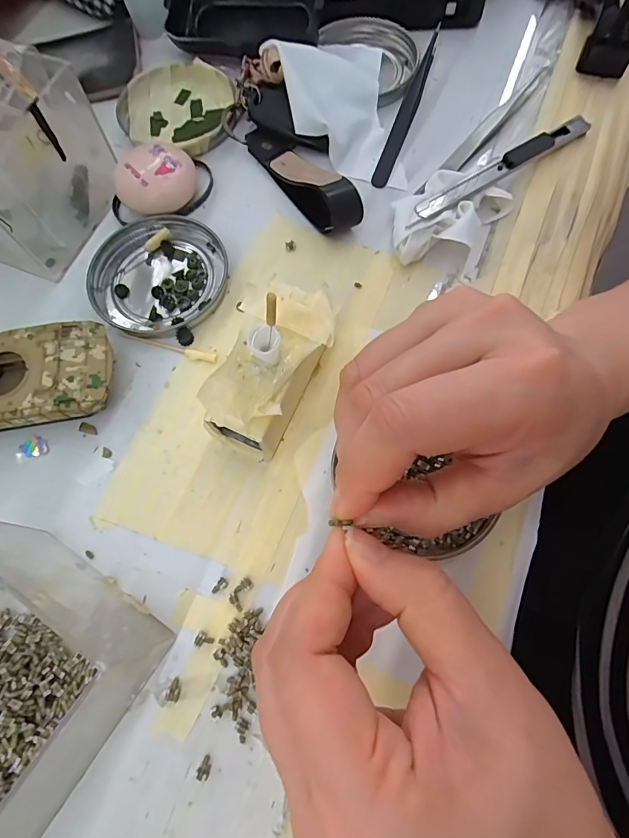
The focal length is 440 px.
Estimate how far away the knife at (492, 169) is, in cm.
26.1
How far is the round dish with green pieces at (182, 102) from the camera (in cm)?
30.0
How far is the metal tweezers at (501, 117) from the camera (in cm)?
28.3
